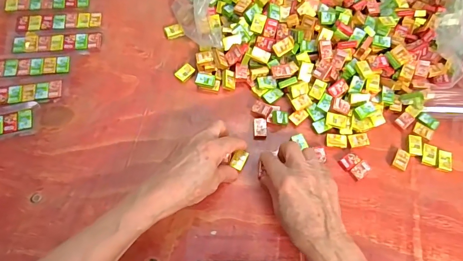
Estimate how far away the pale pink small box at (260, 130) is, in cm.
43.5
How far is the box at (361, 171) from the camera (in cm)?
41.5
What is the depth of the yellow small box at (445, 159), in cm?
42.7
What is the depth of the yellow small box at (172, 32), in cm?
48.5
